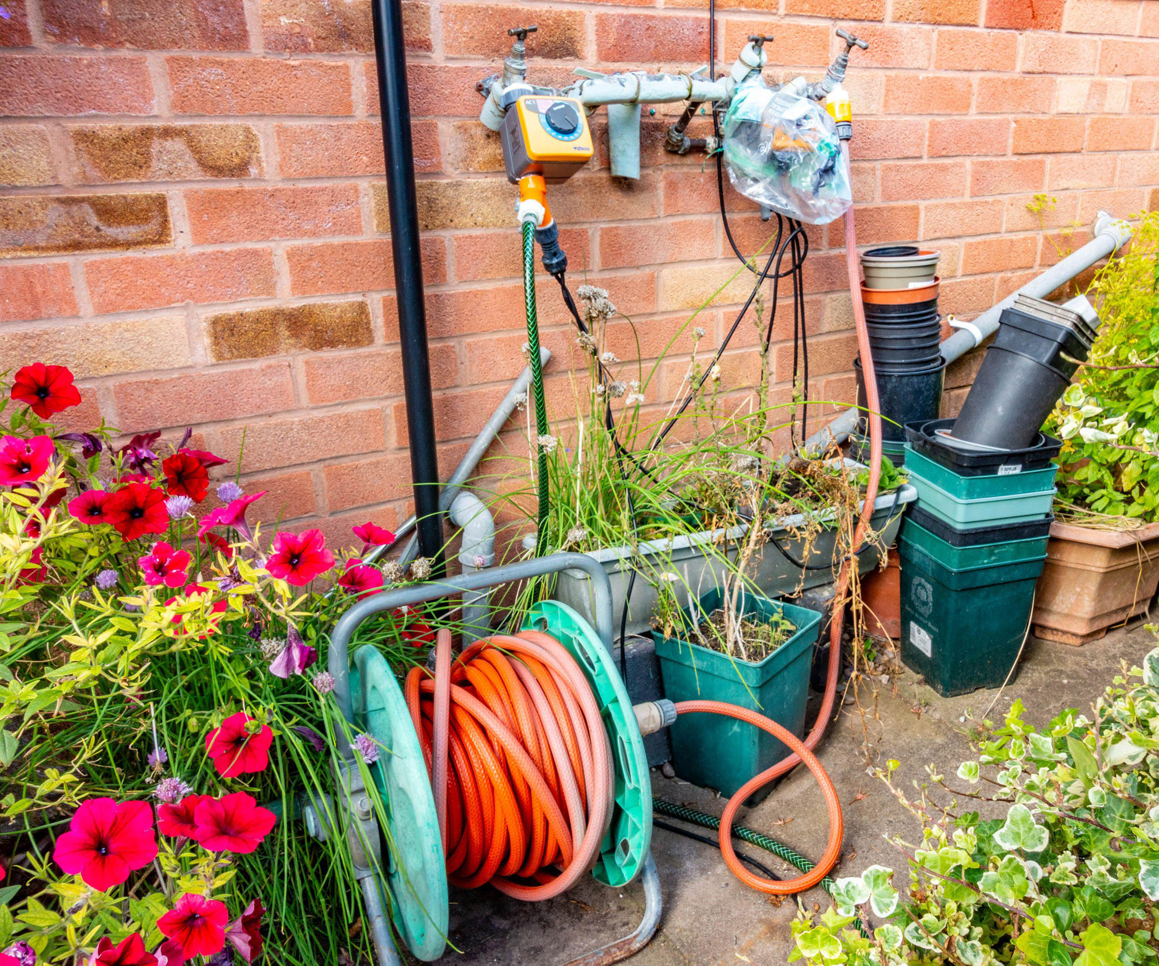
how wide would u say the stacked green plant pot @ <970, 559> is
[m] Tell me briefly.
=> The width across the stacked green plant pot @ <970, 559> works out to 0.20 m.
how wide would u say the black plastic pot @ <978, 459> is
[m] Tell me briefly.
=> Edge to edge, the black plastic pot @ <978, 459> spans 0.20 m.
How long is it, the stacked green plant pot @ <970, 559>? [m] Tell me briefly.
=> In real life, the stacked green plant pot @ <970, 559> is about 0.38 m long.
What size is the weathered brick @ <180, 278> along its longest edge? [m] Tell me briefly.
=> Taking its longest dimension, the weathered brick @ <180, 278> measures about 0.22 m.
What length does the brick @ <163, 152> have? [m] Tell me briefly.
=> The estimated length of the brick @ <163, 152> is 0.22 m.
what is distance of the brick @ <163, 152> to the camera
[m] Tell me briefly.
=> The camera sees the brick @ <163, 152> at a depth of 1.35 m.
